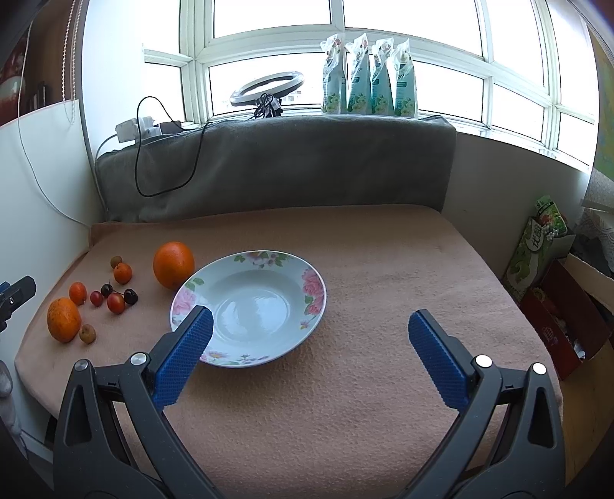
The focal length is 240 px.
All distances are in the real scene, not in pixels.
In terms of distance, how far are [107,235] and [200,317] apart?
57.3 centimetres

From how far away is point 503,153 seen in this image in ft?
1.258

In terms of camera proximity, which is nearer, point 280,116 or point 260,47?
point 280,116

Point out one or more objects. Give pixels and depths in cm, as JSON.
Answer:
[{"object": "plate", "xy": [307, 280], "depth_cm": 27.9}, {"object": "big orange", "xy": [173, 264], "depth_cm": 28.5}]

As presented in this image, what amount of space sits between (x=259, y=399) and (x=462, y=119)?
1.478 metres

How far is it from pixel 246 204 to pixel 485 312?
1.424 ft

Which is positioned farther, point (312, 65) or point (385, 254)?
point (312, 65)

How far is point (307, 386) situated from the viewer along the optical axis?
0.188 metres

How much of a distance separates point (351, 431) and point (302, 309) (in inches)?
5.46

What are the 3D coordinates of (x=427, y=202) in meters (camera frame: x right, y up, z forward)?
(0.253, 0.086, 0.458)

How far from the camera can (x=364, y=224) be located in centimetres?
41.7

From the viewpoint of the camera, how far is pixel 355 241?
0.381 meters

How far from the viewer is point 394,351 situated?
0.691 feet

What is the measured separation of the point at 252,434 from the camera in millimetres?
146

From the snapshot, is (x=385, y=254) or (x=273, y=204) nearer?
(x=385, y=254)

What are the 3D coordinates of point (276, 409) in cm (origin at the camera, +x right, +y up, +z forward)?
(-2.8, -14.7, 16.8)

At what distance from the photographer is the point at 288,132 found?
0.379 m

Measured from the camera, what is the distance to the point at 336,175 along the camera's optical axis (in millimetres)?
428
